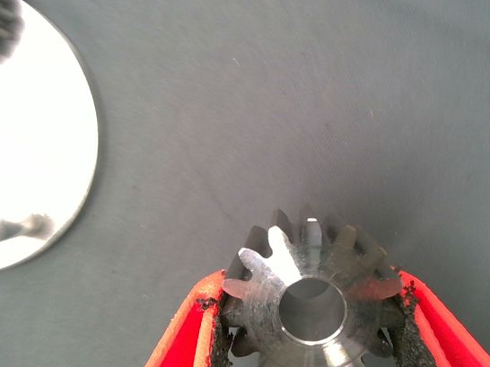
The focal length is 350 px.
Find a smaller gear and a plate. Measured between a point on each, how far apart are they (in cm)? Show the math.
Smaller gear: pixel (277, 280), depth ≈ 7.5 cm
Plate: pixel (48, 151), depth ≈ 16.0 cm
Gap across the image ≈ 11.4 cm
Depth gap = 16.0 − 7.5 = 8.5 cm
Total distance = √(gap across the image² + depth gap²) = √(11.4² + 8.5²) = 14.2 cm
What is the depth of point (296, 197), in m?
0.170
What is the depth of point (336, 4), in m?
0.158
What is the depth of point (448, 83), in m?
0.159
